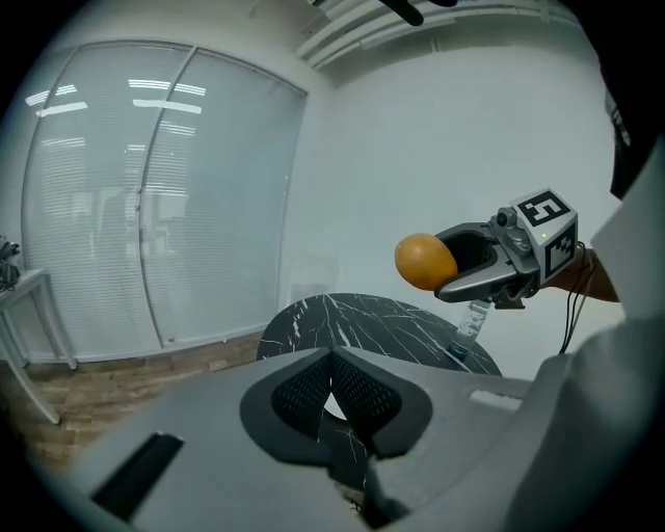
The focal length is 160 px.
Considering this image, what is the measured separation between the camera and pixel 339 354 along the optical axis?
9.3cm

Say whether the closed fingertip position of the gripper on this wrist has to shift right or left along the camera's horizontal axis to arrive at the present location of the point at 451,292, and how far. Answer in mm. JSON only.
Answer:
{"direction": "right", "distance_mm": 117}

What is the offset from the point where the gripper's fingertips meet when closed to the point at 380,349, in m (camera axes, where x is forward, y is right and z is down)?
(0.310, 0.134, 0.190)

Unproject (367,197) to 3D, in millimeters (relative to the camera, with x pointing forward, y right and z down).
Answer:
(991, 233, -467)

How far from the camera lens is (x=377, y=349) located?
0.420 m

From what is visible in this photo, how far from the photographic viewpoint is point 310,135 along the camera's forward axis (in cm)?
119.5

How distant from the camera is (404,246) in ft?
0.528

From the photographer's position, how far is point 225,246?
1049 millimetres

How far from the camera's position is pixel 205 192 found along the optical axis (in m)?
0.838

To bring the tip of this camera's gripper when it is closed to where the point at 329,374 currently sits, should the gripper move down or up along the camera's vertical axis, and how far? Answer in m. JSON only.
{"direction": "down", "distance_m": 0.020}

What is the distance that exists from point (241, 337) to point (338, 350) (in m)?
1.572

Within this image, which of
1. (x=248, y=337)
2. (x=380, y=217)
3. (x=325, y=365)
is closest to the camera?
(x=325, y=365)

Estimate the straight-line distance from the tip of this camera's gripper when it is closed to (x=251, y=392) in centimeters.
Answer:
7.3

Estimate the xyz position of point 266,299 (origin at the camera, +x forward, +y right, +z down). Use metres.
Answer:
(1.418, -0.632, 0.313)

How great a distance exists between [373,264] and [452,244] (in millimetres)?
792

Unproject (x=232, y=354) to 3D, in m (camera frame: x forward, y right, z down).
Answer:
(1.048, -0.814, 0.713)

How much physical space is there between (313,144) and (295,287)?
1349 mm

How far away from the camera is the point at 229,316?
118.3cm

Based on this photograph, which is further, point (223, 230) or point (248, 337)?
point (248, 337)

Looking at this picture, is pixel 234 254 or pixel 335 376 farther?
pixel 234 254

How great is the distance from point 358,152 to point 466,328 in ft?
4.084

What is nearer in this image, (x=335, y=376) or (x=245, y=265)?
(x=335, y=376)

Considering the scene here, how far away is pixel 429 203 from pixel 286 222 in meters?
1.111

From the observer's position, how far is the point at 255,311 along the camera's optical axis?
1358 mm

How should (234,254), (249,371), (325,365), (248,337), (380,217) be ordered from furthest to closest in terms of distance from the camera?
(248,337)
(234,254)
(380,217)
(325,365)
(249,371)

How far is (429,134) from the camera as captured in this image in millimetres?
678

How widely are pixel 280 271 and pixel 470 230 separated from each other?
4.741ft
